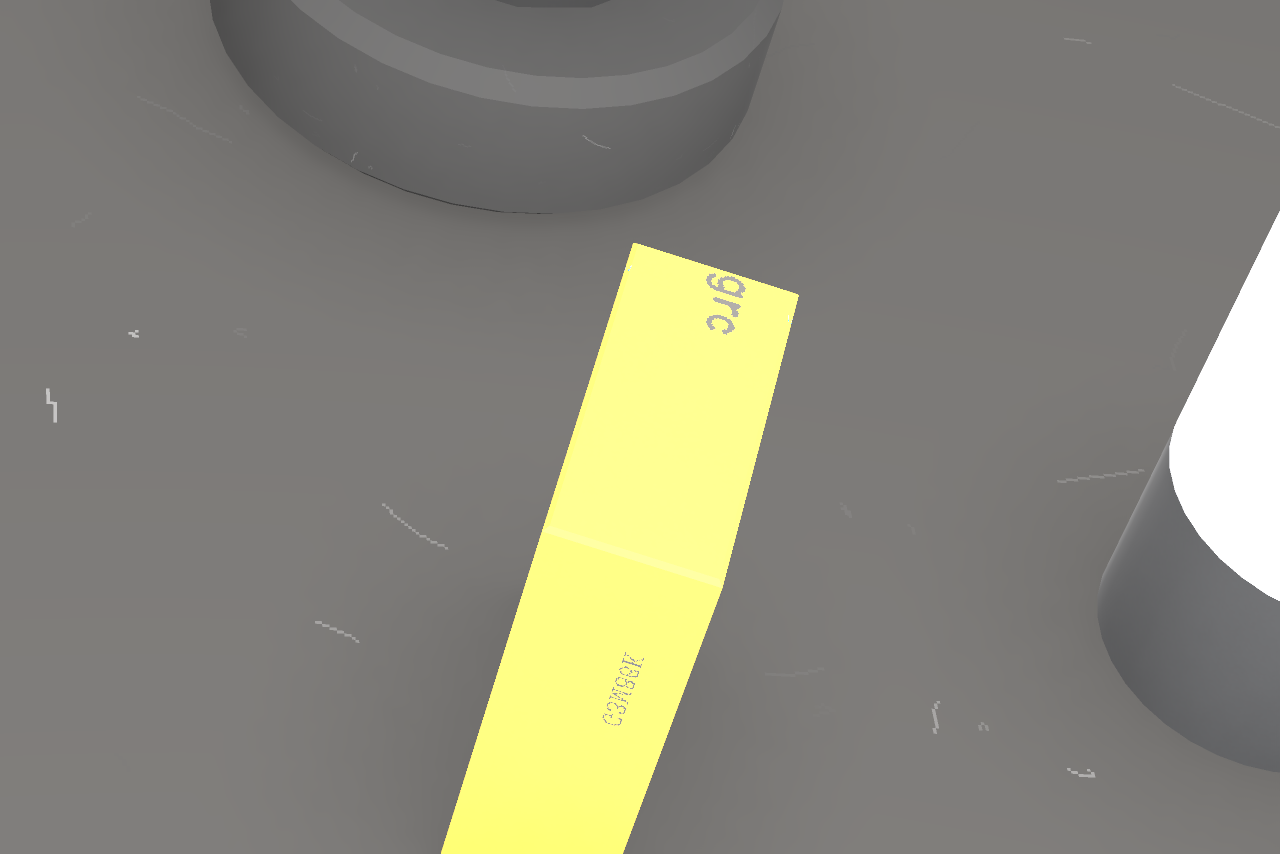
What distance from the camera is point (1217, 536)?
605mm

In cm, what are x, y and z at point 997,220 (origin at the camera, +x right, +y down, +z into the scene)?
(7.1, -4.1, 71.5)

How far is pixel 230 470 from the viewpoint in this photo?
62.3 cm

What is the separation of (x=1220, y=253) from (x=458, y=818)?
9.33 inches

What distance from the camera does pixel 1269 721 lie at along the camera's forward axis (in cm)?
62.1

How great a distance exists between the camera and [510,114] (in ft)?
2.168

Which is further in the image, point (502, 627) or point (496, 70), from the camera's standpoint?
point (496, 70)

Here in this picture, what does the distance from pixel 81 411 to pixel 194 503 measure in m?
0.027

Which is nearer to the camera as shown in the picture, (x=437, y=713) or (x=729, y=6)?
(x=437, y=713)

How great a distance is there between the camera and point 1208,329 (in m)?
0.707

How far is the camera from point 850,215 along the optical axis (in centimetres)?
70.6

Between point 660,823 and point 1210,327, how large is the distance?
181mm

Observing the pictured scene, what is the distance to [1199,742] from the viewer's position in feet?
2.068

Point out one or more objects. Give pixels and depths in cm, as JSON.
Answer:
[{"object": "box", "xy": [626, 561], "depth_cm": 51.6}]

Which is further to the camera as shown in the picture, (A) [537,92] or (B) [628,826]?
(A) [537,92]

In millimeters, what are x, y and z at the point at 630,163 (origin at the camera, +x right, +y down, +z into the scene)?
(-2, -50, 679)

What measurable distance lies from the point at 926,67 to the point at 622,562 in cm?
25.3

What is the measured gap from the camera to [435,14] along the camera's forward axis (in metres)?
0.665
